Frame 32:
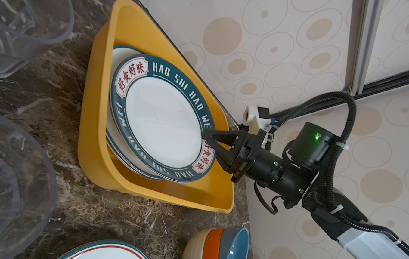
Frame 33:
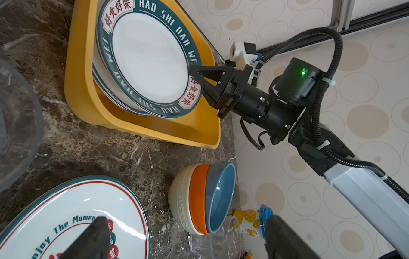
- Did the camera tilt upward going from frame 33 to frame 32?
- yes
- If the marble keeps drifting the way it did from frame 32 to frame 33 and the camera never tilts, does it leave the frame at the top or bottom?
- top
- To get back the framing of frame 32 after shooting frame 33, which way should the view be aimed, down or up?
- up
